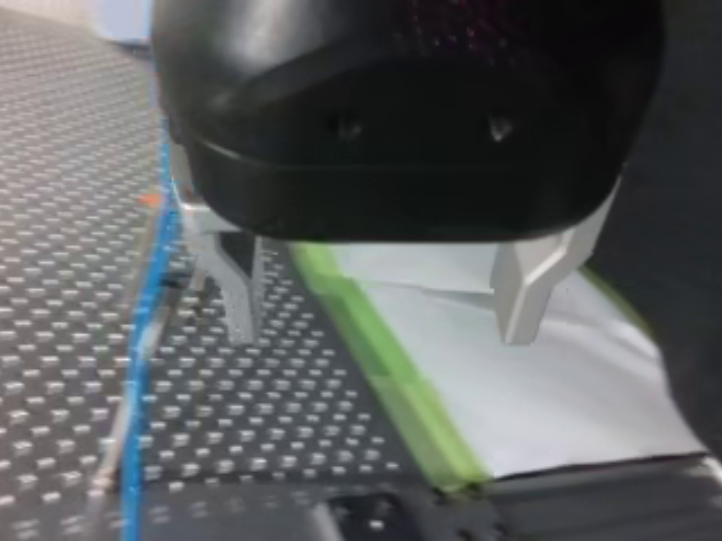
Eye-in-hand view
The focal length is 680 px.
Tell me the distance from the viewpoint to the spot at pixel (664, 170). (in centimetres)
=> approx. 79 centimetres
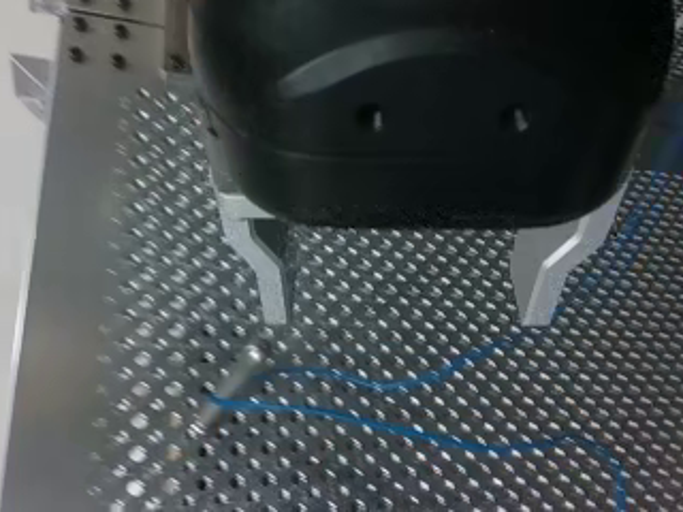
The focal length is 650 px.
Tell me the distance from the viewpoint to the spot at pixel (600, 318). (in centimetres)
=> approx. 57 centimetres
